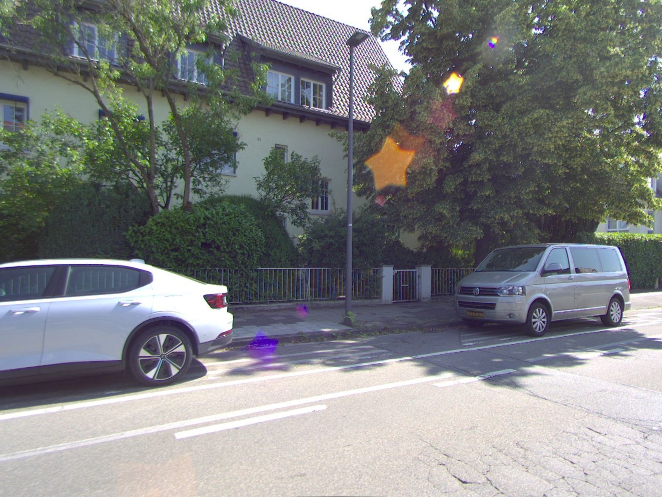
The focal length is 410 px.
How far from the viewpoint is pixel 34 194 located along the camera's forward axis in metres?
10.4

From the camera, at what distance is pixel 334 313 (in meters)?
10.1

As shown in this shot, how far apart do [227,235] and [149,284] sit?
5.29 meters

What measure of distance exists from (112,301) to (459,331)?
657 centimetres

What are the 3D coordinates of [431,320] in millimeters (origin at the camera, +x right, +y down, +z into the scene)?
(2396, 1654, 9621)

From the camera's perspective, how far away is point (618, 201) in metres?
13.0

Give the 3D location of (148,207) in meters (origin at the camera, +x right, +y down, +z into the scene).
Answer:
(-4.33, -0.93, 9.82)

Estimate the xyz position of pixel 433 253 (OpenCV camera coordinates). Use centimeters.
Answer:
(367, 18, 1440)

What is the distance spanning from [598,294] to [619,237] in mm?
12800

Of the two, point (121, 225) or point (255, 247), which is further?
point (255, 247)

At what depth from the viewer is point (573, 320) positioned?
1015cm

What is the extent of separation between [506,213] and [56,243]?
36.7 ft

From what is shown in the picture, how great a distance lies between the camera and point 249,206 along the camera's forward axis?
11.8 metres

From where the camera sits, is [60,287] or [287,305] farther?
[287,305]

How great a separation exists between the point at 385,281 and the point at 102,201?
7892 millimetres

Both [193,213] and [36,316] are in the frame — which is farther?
[193,213]

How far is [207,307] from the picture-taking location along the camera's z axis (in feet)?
17.3

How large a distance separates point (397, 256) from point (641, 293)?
39.4ft

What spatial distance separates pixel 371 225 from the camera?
12.3 meters

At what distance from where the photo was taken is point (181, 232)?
9.72 metres

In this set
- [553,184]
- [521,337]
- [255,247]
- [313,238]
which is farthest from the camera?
[553,184]

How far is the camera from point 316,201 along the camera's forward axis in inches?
723

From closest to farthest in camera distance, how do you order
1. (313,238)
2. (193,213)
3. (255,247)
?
1. (193,213)
2. (255,247)
3. (313,238)
